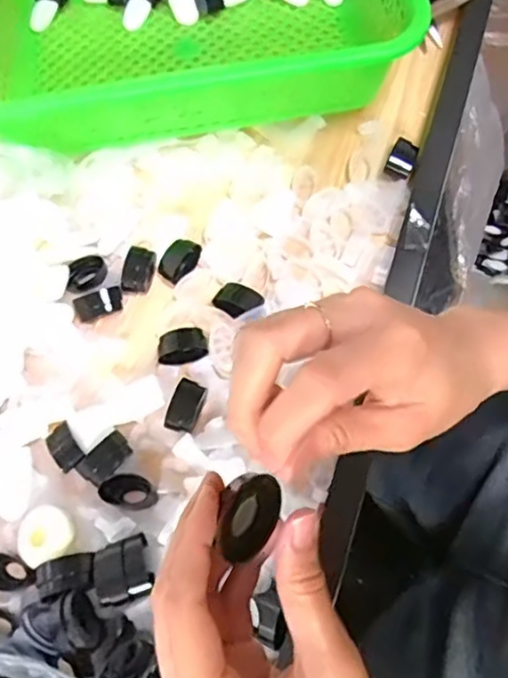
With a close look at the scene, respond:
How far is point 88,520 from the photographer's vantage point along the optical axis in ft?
1.24

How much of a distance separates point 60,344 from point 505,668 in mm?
366

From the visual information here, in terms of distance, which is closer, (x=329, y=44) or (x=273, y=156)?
(x=273, y=156)

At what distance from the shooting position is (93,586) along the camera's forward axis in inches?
13.99

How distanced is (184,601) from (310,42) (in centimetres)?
46.9

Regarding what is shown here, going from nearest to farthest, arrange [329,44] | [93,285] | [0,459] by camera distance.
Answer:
[0,459] < [93,285] < [329,44]

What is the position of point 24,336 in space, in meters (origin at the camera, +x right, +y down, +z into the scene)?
(-0.159, -0.002, 0.417)

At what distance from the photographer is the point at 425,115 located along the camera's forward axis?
0.47 metres

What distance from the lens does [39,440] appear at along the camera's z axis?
0.40 metres

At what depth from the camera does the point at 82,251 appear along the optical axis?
1.449 ft

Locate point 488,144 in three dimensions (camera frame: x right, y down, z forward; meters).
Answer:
(0.202, -0.168, 0.508)

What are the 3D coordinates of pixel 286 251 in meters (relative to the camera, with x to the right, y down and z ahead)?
(0.024, -0.065, 0.440)

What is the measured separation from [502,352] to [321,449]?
0.359ft

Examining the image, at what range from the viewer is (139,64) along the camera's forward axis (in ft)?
1.72

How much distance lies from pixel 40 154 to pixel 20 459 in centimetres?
21.2

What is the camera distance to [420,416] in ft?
0.80

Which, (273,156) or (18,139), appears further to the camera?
(273,156)

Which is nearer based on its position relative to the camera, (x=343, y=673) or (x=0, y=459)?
(x=343, y=673)

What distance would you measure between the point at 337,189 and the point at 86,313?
8.26 inches

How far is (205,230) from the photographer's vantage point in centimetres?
44.8

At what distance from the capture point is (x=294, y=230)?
0.44 m

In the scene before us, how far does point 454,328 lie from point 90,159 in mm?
347

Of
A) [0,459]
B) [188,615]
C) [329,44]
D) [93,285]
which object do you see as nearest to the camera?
[188,615]
